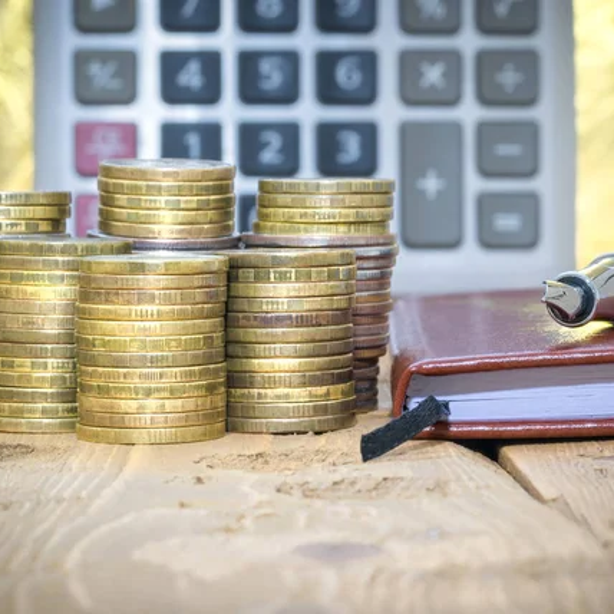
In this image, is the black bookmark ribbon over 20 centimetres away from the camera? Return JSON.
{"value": true}
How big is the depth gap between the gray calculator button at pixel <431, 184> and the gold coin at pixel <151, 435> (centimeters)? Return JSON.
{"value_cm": 17.1}
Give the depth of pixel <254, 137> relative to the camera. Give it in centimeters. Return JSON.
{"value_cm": 49.6}
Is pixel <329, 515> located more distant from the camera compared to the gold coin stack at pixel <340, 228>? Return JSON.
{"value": false}
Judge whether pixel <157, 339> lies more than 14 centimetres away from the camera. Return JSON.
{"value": true}
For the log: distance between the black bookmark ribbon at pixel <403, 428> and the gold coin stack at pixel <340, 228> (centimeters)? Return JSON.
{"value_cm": 6.6}
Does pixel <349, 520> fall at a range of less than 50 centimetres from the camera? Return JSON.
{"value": true}
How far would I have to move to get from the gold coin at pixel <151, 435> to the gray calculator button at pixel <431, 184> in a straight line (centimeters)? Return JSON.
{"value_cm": 18.4}
